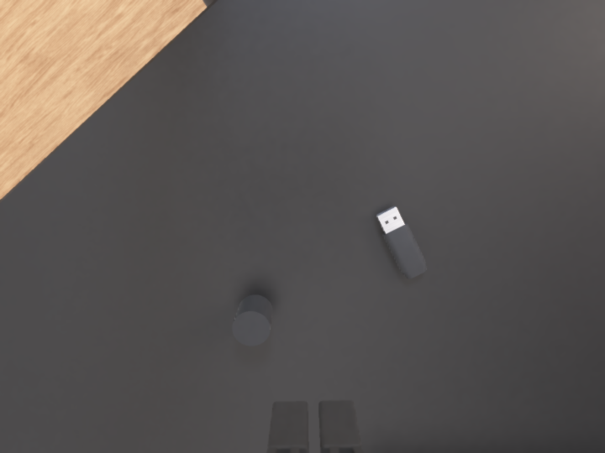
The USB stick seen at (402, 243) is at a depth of 219 millimetres.
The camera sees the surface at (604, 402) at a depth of 254 millimetres.
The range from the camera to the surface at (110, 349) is 239 millimetres.
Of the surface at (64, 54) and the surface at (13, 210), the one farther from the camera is the surface at (64, 54).
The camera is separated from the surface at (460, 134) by 213 millimetres.
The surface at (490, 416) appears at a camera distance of 255 millimetres.
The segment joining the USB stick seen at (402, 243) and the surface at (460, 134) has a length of 70 millimetres.
